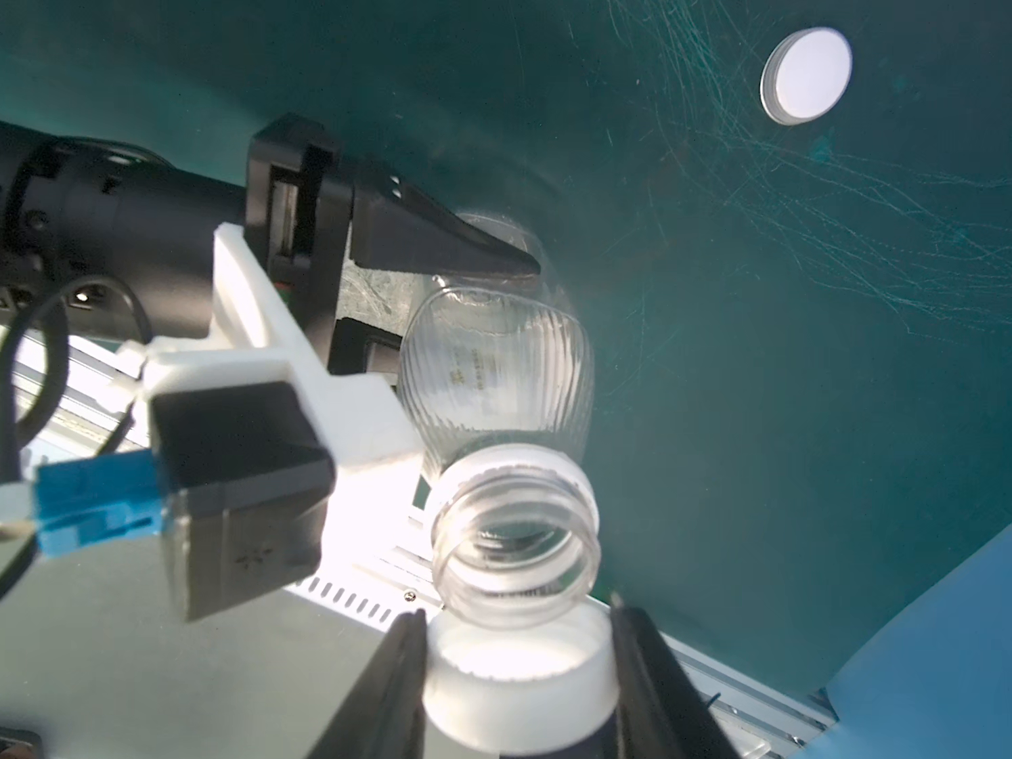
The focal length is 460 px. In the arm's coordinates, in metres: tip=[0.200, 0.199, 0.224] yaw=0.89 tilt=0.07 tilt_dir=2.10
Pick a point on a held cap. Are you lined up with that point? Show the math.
Held cap: at (518, 692)
Where the gripper would land: (507, 325)
Gap right in the image ≈ -0.003 m
Gap up in the image ≈ 0.009 m (measured in the arm's xy plane; from this camera angle, the point appears below the landing spot)
Image right, in the arm's axes = (cos(yaw), sin(yaw)) = (cos(0.89), sin(0.89)) = (0.629, 0.777)
Image up, in the arm's axes = (-sin(yaw), cos(yaw)) = (-0.777, 0.629)
Move = gap right × image right + gap up × image up = -0.003 × (0.629, 0.777) + 0.009 × (-0.777, 0.629) = (-0.009, 0.003) m
Goal = tip + move = (0.200, 0.199) + (-0.009, 0.003) = (0.191, 0.202) m
Distance to move = √((-0.009)² + 0.003²) = 0.009 m
Lined up (within 0.02 m)? 0.009 < 0.02, so yes
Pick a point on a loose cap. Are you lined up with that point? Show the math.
Loose cap: at (807, 73)
Where the gripper would land: (507, 325)
Gap right in the image ≈ 0.156 m
Gap up in the image ≈ 0.130 m
Image right, in the arm's axes = (cos(yaw), sin(yaw)) = (cos(0.89), sin(0.89)) = (0.629, 0.777)
Image up, in the arm's axes = (-sin(yaw), cos(yaw)) = (-0.777, 0.629)
Move = gap right × image right + gap up × image up = 0.156 × (0.629, 0.777) + 0.130 × (-0.777, 0.629) = (-0.003, 0.203) m
Goal = tip + move = (0.200, 0.199) + (-0.003, 0.203) = (0.197, 0.402) m
Distance to move = √((-0.003)² + 0.203²) = 0.203 m
Lined up (within 0.02 m)? 0.203 ≥ 0.02, so no
